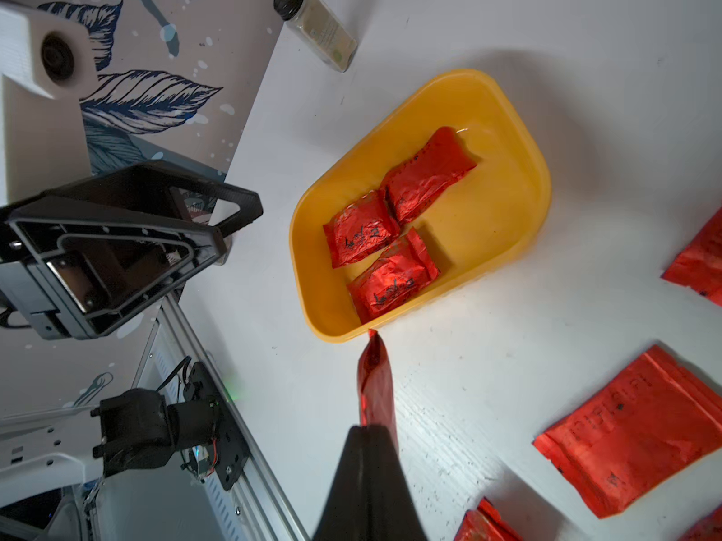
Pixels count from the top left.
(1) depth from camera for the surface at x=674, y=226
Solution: Around 8.0 in.
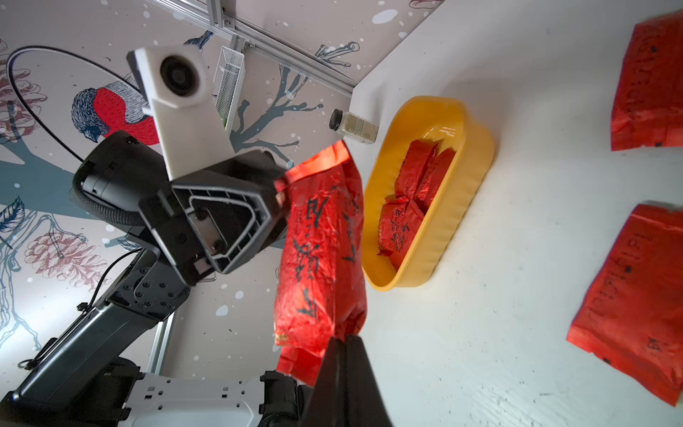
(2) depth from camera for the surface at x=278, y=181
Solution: Around 5.0 in.
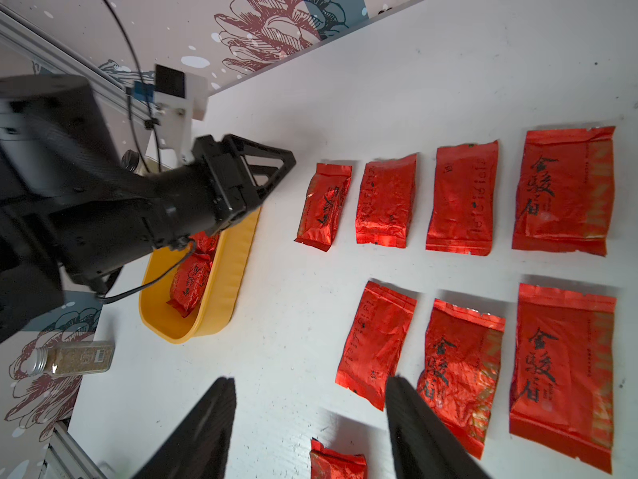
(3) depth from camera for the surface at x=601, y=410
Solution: Around 7.4 in.
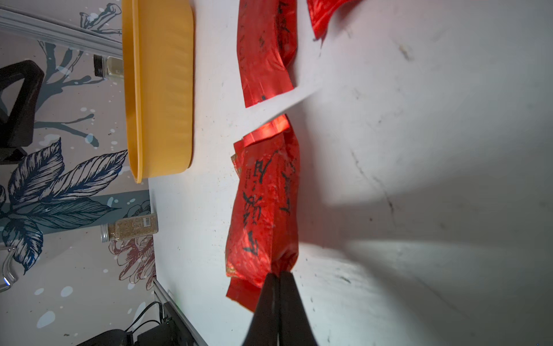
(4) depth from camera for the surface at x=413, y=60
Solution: Around 3.0 in.
